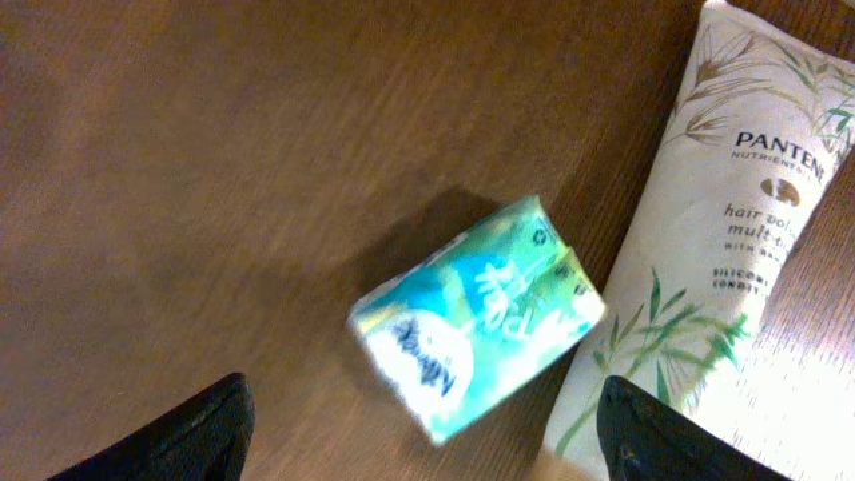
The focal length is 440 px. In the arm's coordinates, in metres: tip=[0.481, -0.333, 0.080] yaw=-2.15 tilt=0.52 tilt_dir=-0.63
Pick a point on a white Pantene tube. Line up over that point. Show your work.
White Pantene tube: at (758, 139)
Spot straight below the gripper: (419, 360)
Error right in the picture ~ 0.118 m
Error up in the picture ~ 0.075 m
Picture right, in the arm's axes = (cos(yaw), sin(yaw)) = (cos(-2.15), sin(-2.15)) = (-0.547, -0.837)
Picture up, in the arm's axes = (-sin(yaw), cos(yaw)) = (0.837, -0.547)
Move = error right * picture right + error up * picture up = 0.118 * (-0.547, -0.837) + 0.075 * (0.837, -0.547) = (-0.002, -0.140) m
New position = tip + move = (0.481, -0.333) + (-0.002, -0.140) = (0.479, -0.473) m
Distance to move = sqrt((-0.002)**2 + (-0.140)**2) = 0.140 m
Already lined up (within 0.02 m)? 0.140 >= 0.02, so no
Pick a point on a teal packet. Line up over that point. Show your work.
Teal packet: at (464, 326)
Spot straight below the gripper: (419, 360)
Error right in the picture ~ 0.015 m
Error up in the picture ~ 0.011 m
Picture right, in the arm's axes = (cos(yaw), sin(yaw)) = (cos(-2.15), sin(-2.15)) = (-0.547, -0.837)
Picture up, in the arm's axes = (-sin(yaw), cos(yaw)) = (0.837, -0.547)
Move = error right * picture right + error up * picture up = 0.015 * (-0.547, -0.837) + 0.011 * (0.837, -0.547) = (0.001, -0.019) m
New position = tip + move = (0.481, -0.333) + (0.001, -0.019) = (0.482, -0.352) m
Distance to move = sqrt(0.001**2 + (-0.019)**2) = 0.019 m
Already lined up (within 0.02 m)? 0.019 < 0.02, so yes
